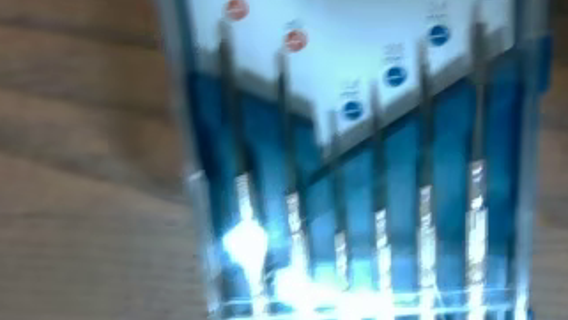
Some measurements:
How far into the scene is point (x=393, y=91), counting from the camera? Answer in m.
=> 0.120 meters.
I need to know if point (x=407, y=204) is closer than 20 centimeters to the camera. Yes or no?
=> Yes.
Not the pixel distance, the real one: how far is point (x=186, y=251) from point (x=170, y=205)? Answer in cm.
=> 1.3 centimeters.
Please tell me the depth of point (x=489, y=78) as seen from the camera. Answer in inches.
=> 4.6 inches.
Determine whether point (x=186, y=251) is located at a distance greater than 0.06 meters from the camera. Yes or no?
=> Yes.
